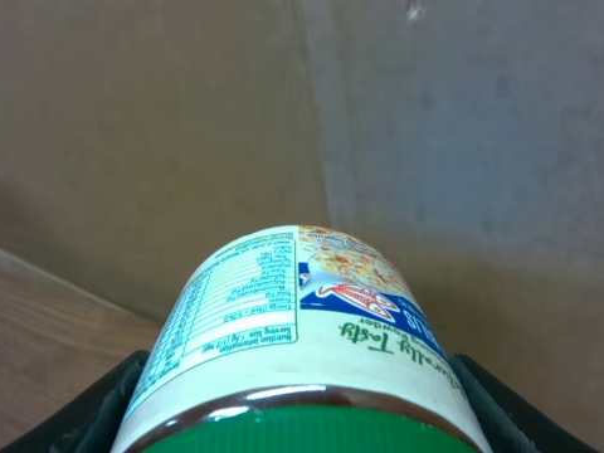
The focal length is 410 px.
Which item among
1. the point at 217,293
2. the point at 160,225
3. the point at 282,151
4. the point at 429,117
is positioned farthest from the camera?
the point at 160,225

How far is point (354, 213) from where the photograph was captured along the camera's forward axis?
0.197m

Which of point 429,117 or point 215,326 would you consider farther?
point 429,117

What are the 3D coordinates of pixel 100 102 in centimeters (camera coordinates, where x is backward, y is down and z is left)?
(-25.8, -7.8, 12.7)

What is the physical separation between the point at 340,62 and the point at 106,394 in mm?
138

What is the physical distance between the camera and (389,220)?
0.189 meters

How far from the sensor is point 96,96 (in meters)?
0.256

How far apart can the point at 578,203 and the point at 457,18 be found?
7.8 centimetres

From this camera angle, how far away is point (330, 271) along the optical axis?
88 millimetres

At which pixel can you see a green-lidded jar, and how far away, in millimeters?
(290, 334), 71 millimeters

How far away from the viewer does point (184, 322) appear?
84 millimetres

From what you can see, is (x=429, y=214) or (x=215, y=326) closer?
(x=215, y=326)

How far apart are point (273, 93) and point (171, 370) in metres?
0.141

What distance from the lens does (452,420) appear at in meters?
0.063

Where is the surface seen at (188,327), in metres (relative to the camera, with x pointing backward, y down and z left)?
(-0.082, 0.020, 0.023)

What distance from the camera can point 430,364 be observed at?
0.074 metres

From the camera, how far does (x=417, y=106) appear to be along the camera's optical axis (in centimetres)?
15.4
